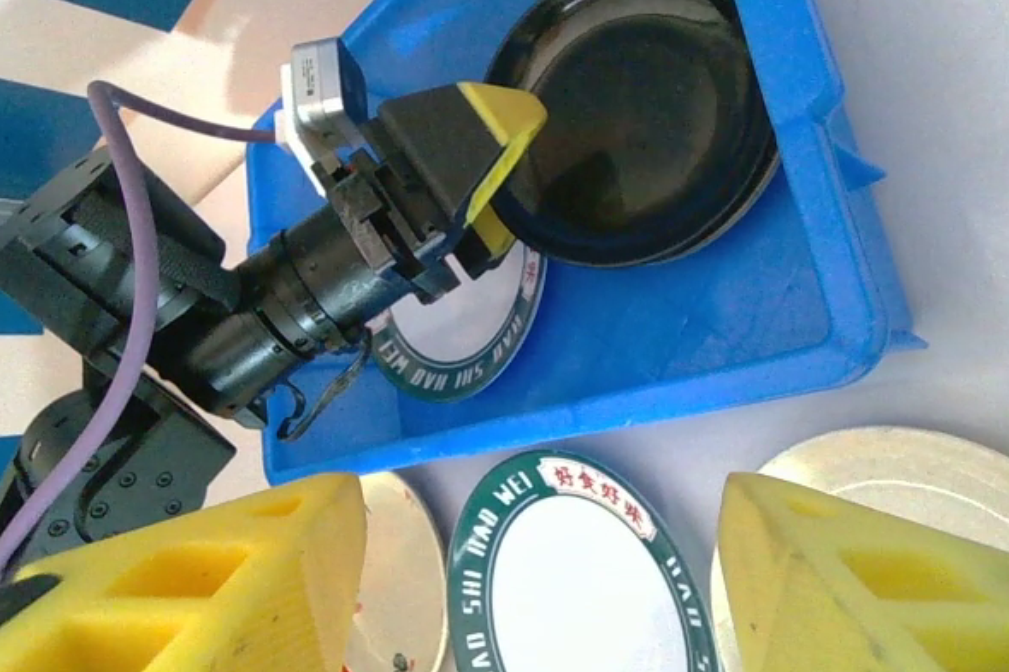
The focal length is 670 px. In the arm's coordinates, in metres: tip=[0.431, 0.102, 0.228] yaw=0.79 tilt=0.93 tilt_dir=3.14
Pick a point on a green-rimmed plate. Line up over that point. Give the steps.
Green-rimmed plate: pixel (477, 344)
Where the gripper would land: (938, 419)
Gap right in the picture ≈ -0.236 m
Gap up in the picture ≈ 0.031 m
Picture right, in the arm's axes = (cos(yaw), sin(yaw)) = (cos(0.79), sin(0.79)) = (0.704, 0.710)
Picture up, in the arm's axes = (-sin(yaw), cos(yaw)) = (-0.710, 0.704)
Move = gap right × picture right + gap up × picture up = -0.236 × (0.704, 0.710) + 0.031 × (-0.710, 0.704) = (-0.188, -0.146) m
Goal = tip + move = (0.431, 0.102) + (-0.188, -0.146) = (0.243, -0.044) m
Length of the move = √((-0.188)² + (-0.146)²) = 0.238 m
Already lined up (within 0.02 m)? 0.238 ≥ 0.02, so no
